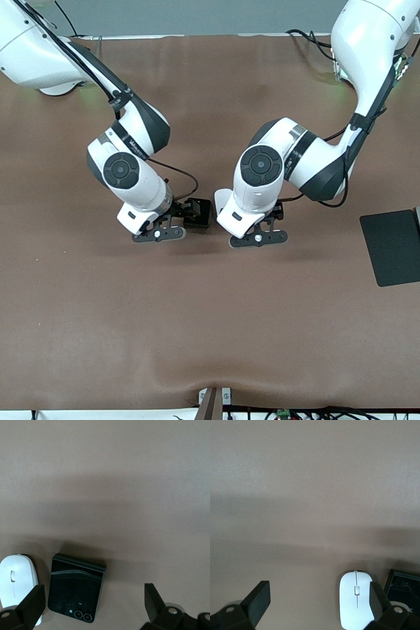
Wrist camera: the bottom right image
**Is the gripper going to be short of the mouse located at [355, 599] even after moving 3 inches in the direction it points?**
Yes.

**What is the Euclidean distance from the gripper fingertips to the phone located at [408, 591]?**
Approx. 7.0 inches.

**sideways + vertical offset from gripper axis to the mouse located at [355, 599]**
Right 2.0 inches, down 2.5 inches.

